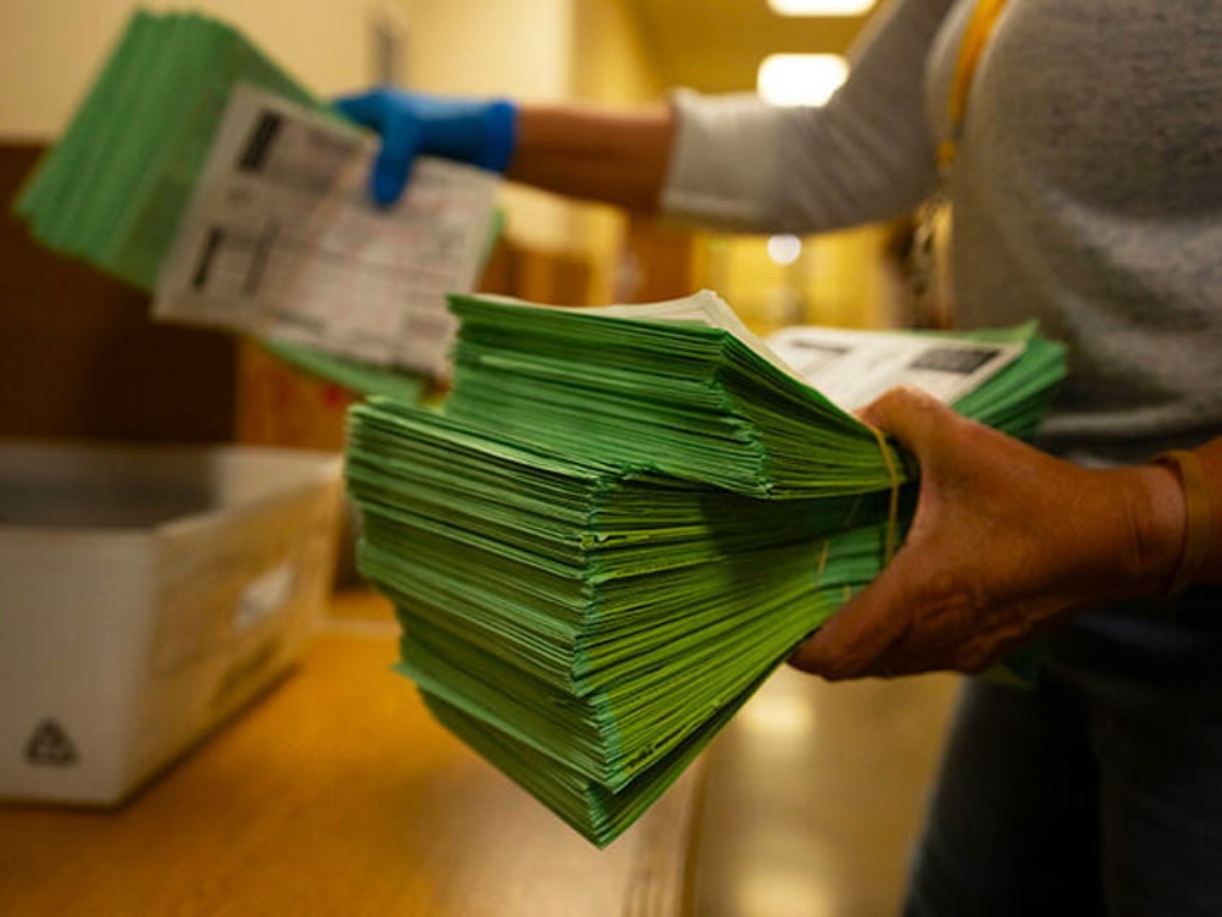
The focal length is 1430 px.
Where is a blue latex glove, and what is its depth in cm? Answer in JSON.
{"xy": [430, 133], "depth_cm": 81.2}
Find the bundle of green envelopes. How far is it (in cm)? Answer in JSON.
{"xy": [624, 537], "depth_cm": 47.2}
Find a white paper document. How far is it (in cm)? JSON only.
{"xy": [326, 241], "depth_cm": 80.4}
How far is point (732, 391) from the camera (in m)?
0.484
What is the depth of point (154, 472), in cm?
94.4
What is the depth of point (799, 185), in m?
0.822
